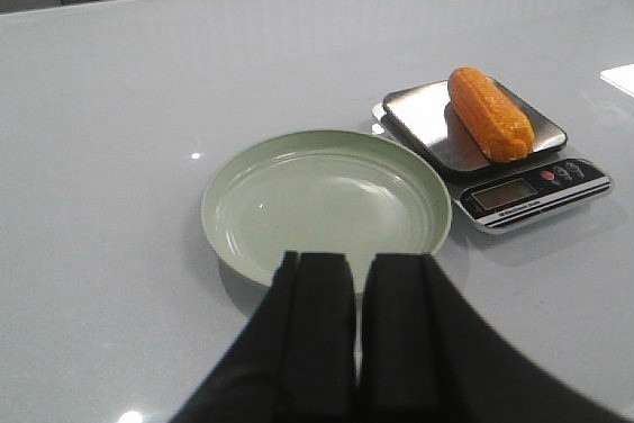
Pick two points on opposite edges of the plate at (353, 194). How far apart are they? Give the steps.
True size ≈ 19.4 cm
Opposite edges: (202, 200), (450, 218)
Size in pixels = sqrt((450 - 202)^2 + (218 - 200)^2) = 249 px
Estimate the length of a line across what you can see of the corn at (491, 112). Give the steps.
True size ≈ 4.3 cm
Opposite edges: (468, 128), (509, 100)
Size in pixels = sqrt((509 - 468)^2 + (128 - 100)^2) = 50 px
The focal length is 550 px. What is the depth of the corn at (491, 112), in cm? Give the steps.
Depth = focal length * true size / size in pixels = 550 * 4.3 / 50 = 47.3 cm
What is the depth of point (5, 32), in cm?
72.2
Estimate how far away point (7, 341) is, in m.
0.36
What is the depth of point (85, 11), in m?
0.79
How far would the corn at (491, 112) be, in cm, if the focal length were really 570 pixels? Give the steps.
Depth = focal length * true size / size in pixels = 570 * 4.3 / 50 = 49.0 cm
